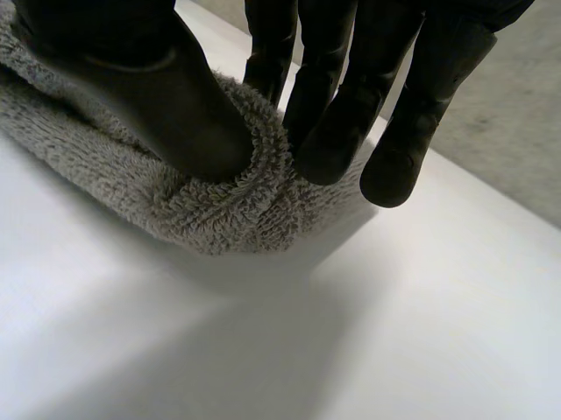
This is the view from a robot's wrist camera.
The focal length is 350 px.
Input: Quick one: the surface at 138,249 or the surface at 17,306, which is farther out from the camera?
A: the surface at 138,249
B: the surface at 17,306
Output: A
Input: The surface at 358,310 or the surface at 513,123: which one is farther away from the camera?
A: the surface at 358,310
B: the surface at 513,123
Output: B
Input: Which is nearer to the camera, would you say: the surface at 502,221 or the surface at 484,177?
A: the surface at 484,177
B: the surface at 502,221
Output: B
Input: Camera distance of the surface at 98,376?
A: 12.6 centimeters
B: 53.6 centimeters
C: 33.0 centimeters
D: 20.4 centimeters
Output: D
